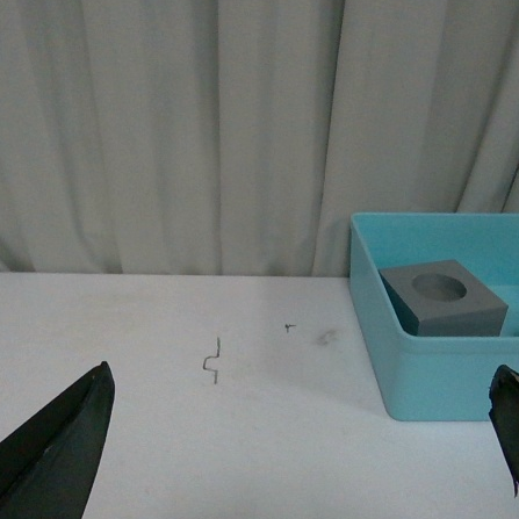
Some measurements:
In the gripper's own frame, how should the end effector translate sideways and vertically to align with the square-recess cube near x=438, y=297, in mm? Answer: right: 177 mm and down: 180 mm
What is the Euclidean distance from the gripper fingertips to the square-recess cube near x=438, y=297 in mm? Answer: approximately 396 mm
